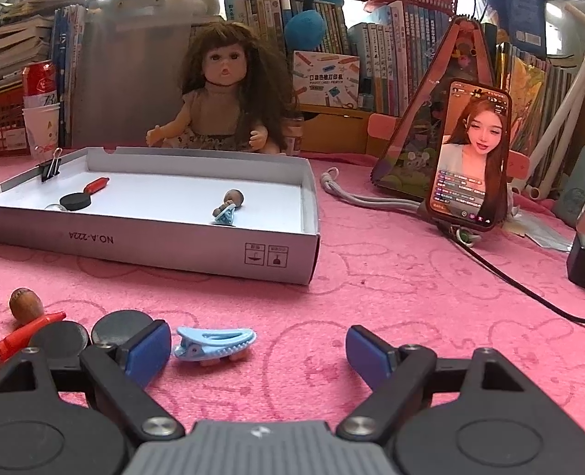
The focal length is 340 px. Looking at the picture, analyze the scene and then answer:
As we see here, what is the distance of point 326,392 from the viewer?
0.145 metres

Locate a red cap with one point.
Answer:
[28, 330]

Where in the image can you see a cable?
(542,301)

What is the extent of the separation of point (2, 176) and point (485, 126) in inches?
26.14

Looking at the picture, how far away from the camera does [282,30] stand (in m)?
0.573

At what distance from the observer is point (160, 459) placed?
4.4 centimetres

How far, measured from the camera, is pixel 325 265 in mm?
251

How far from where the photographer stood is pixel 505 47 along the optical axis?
500 mm

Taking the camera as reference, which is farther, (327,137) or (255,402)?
(327,137)

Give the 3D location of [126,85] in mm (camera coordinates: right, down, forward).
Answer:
(-303, -289, 543)

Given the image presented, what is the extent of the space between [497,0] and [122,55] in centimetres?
77.1

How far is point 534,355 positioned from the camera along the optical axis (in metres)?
0.172

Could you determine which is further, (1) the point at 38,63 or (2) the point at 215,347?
(1) the point at 38,63

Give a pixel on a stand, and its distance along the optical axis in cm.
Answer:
(463, 235), 32.1 cm

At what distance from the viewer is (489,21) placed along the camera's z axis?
529 millimetres

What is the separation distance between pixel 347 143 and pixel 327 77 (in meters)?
0.126

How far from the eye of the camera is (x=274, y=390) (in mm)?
143

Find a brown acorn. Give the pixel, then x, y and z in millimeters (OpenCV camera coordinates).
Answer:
(27, 304), at (-142, 36, 143)

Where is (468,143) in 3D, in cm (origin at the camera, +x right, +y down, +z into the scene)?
(19.2, -10.1, 32.9)

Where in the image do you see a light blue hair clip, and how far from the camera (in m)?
(215, 342), 0.144 m

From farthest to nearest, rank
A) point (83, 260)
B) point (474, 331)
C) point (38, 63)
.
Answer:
point (38, 63) → point (83, 260) → point (474, 331)

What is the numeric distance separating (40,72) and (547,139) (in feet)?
3.008
